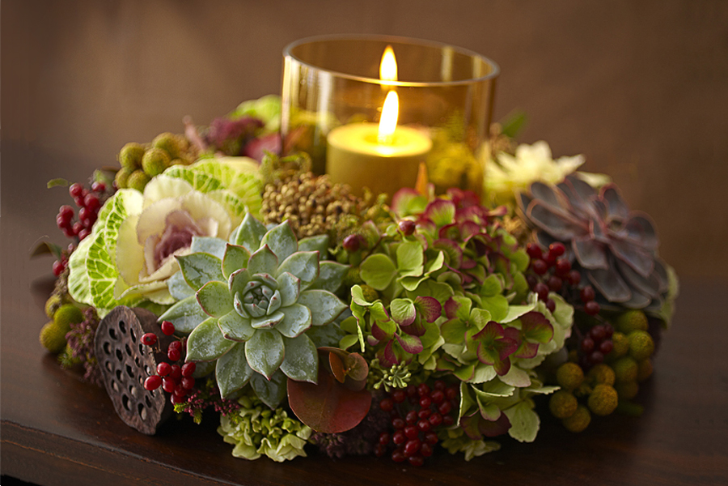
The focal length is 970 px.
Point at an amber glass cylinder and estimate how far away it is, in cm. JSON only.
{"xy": [361, 97], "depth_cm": 54.3}
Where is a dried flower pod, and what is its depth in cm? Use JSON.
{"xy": [132, 367], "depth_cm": 46.8}
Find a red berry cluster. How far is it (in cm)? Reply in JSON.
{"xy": [83, 219], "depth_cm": 52.7}
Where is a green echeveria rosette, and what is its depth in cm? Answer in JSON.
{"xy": [256, 307], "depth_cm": 45.0}
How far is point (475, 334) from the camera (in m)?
0.46
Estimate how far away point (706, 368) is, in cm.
59.8
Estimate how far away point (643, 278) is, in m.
0.55
